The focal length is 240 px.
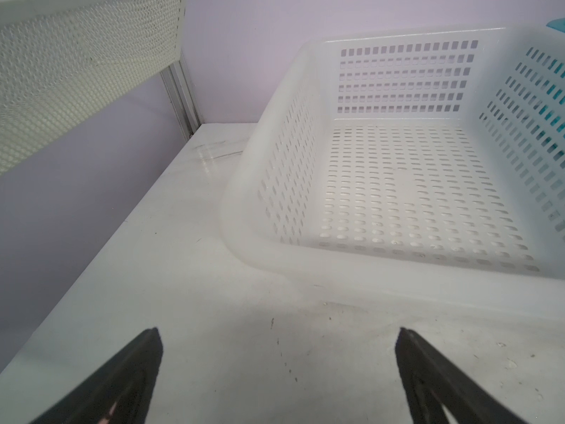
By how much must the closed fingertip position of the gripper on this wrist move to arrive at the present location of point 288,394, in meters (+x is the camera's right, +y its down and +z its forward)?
(0.006, 0.060, 0.060)

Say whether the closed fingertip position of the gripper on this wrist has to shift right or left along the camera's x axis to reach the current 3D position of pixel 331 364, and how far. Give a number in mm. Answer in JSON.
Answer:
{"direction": "right", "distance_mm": 35}

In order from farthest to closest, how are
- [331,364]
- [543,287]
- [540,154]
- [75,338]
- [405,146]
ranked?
[405,146]
[540,154]
[75,338]
[331,364]
[543,287]

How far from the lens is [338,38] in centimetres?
32.3

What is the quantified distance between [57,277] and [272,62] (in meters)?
0.39

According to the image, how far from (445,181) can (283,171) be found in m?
0.19

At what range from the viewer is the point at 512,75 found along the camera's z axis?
0.27 metres

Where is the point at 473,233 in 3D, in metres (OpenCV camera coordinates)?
(0.169, 0.017, 0.214)

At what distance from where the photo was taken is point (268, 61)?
0.38 metres

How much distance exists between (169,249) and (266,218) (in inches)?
5.76

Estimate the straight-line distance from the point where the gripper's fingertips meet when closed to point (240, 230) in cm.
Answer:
4.8

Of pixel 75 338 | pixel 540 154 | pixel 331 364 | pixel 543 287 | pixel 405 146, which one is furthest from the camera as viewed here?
pixel 405 146

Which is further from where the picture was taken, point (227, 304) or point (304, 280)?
point (227, 304)

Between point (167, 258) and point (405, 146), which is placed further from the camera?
point (405, 146)

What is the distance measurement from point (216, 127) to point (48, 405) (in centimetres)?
37.5

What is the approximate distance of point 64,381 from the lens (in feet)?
0.57

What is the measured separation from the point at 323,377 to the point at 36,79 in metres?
0.22

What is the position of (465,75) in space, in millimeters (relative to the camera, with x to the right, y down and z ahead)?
(237, -164, 308)

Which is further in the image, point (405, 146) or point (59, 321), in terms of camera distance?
point (405, 146)

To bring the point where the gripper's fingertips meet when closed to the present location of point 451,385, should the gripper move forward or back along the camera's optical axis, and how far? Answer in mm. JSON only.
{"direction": "back", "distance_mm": 27}

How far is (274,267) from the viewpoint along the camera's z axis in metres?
0.10

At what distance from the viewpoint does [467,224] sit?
0.724 feet

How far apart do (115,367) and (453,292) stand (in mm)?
112

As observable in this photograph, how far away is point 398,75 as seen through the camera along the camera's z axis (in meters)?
0.33

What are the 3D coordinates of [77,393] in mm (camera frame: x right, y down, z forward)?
(-55, 46, 64)

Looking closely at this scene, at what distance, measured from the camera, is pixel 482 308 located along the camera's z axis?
0.265 feet

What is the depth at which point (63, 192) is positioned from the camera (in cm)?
25.6
